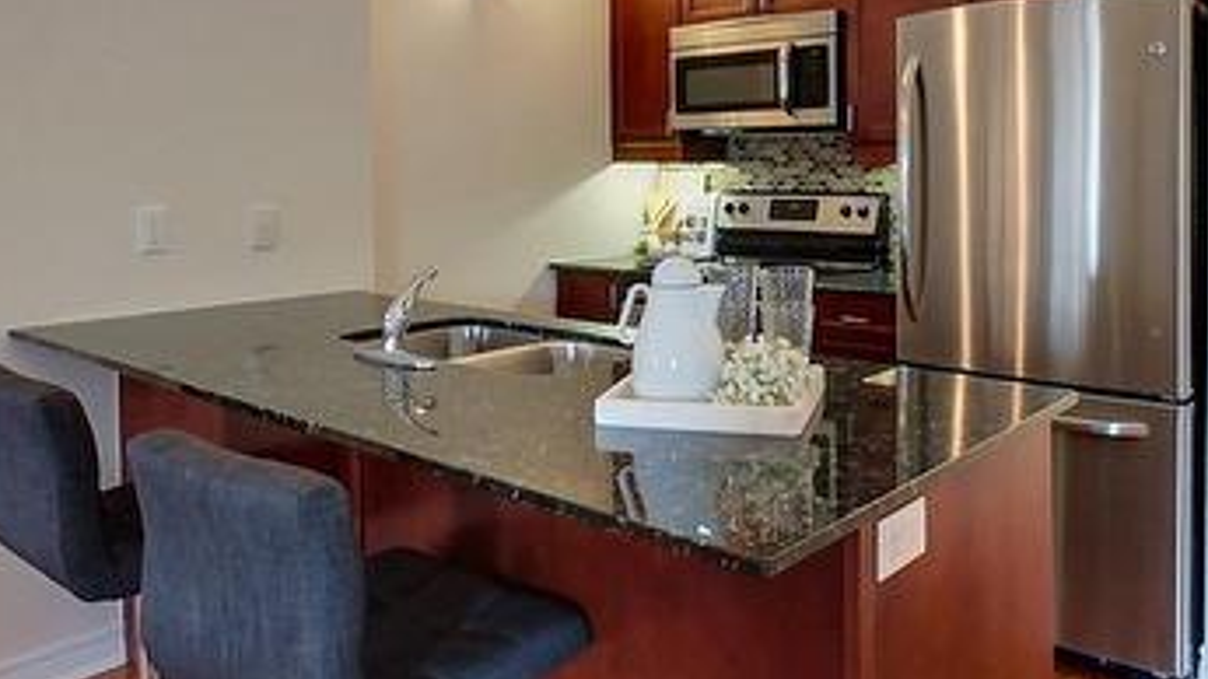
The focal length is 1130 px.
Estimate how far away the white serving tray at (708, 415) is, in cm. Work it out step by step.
Opposite edges: (593, 415), (823, 400)
Physical span ≈ 31.8 cm
Span in the image = √((823 − 593)² + (415 − 400)²) = 230 px
Distance = focal length × physical span / span in the image = 1130 × 31.8 / 230 = 156.2 cm
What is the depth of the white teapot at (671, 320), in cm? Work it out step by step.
Opposite edges: (684, 257), (671, 401)
Physical span ≈ 20.5 cm
Span in the image = √((684 − 671)² + (401 − 257)²) = 145 px
Distance = focal length × physical span / span in the image = 1130 × 20.5 / 145 = 159.8 cm
